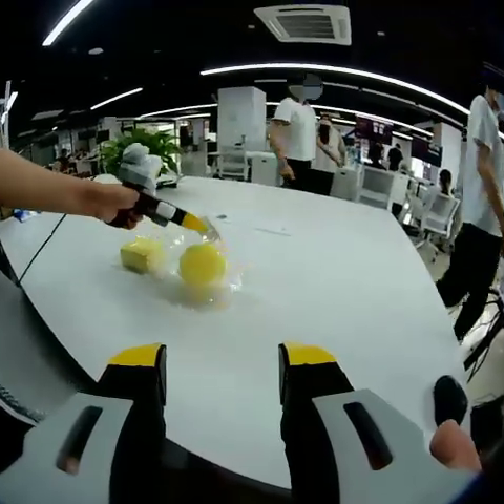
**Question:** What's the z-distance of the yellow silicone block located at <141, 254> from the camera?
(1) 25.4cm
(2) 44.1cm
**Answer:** (2)

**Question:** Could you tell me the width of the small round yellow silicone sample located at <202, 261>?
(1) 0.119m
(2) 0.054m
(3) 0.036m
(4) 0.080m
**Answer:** (4)

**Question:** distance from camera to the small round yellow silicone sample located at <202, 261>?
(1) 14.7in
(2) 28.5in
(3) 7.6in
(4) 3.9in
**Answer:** (1)

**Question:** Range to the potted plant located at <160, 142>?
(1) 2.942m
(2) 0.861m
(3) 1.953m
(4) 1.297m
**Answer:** (2)

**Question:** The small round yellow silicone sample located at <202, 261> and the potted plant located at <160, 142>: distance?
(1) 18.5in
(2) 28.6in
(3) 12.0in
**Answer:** (2)

